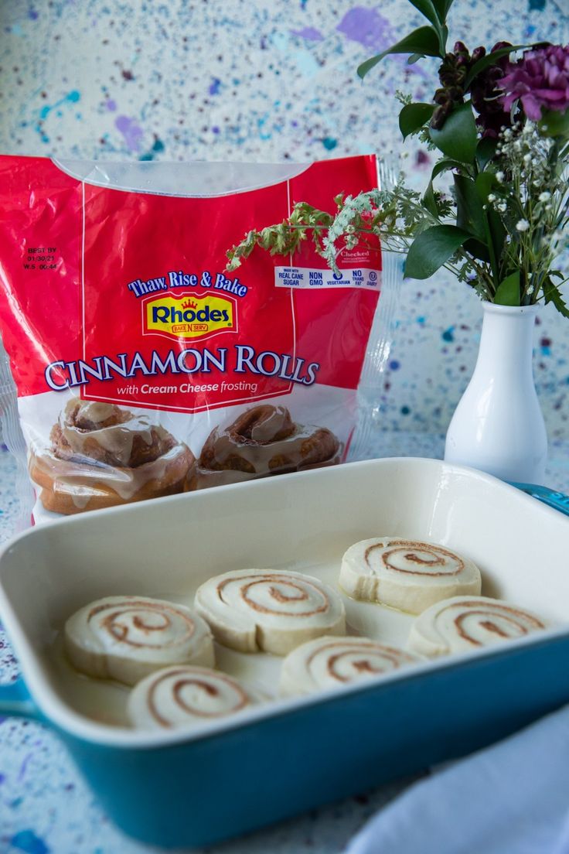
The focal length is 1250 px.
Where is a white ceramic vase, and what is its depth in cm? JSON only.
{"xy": [501, 401], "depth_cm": 101.6}
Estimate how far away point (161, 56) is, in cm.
121.2
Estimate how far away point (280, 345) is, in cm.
108.7
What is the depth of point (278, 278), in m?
1.082
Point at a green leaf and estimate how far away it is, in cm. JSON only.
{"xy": [407, 46], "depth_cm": 95.5}
